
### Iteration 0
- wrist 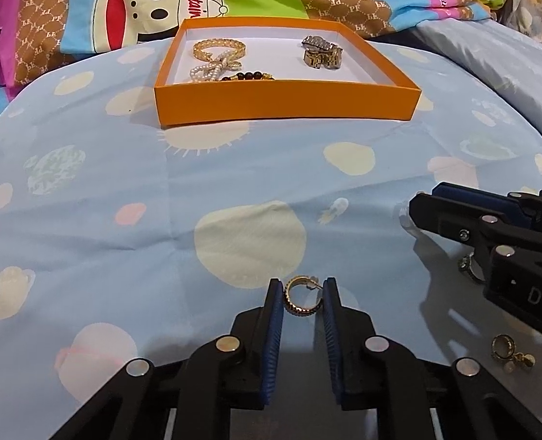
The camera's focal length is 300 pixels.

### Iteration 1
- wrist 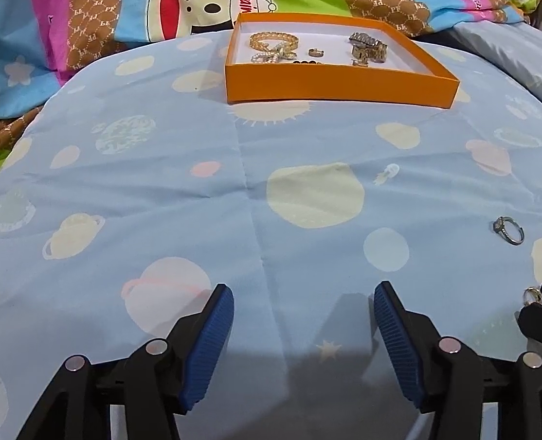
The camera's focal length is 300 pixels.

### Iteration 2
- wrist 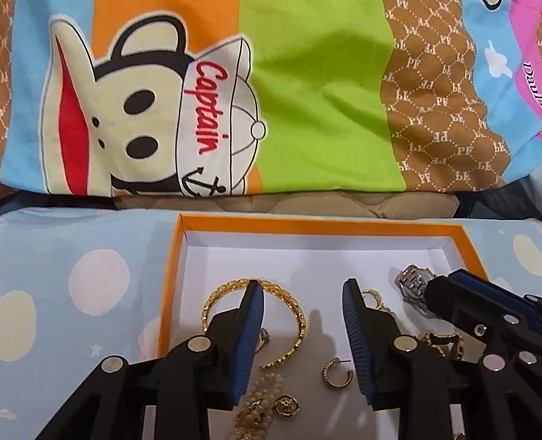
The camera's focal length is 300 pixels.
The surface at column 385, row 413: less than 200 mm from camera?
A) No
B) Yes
B) Yes
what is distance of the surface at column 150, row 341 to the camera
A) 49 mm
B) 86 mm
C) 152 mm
C) 152 mm
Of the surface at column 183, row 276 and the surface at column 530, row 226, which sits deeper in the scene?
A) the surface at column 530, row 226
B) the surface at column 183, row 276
A) the surface at column 530, row 226
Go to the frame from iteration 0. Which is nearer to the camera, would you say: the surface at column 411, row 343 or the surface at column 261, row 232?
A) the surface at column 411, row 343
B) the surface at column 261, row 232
A) the surface at column 411, row 343
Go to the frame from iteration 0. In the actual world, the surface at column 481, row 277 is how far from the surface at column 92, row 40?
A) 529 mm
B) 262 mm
A) 529 mm
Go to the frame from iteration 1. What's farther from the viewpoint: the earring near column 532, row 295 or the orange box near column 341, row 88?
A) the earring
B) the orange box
B) the orange box
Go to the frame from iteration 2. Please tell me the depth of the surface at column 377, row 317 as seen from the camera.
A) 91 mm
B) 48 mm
A) 91 mm
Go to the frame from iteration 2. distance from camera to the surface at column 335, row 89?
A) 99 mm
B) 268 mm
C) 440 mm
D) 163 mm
B) 268 mm
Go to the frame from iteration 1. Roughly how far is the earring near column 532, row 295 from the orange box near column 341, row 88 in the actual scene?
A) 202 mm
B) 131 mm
A) 202 mm
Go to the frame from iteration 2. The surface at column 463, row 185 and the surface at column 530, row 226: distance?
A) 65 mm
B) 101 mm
B) 101 mm
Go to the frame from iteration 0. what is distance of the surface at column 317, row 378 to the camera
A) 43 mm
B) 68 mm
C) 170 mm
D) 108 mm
D) 108 mm
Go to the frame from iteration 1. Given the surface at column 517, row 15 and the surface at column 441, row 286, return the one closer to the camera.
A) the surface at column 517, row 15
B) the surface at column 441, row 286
B) the surface at column 441, row 286
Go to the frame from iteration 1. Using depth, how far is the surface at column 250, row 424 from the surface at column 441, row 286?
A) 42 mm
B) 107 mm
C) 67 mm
B) 107 mm
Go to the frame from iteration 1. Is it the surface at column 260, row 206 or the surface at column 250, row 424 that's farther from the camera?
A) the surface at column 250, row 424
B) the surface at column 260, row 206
B) the surface at column 260, row 206
